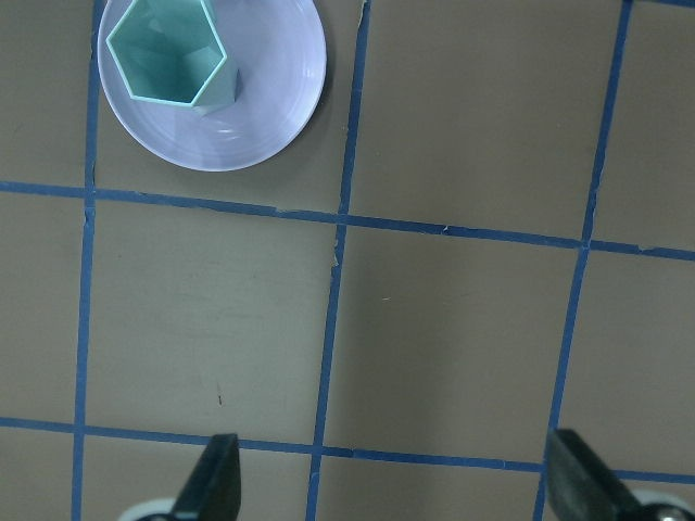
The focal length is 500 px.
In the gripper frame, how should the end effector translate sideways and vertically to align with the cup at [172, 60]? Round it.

Move 17 centimetres left and 20 centimetres up.

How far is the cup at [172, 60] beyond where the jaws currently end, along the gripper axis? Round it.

31 centimetres forward.

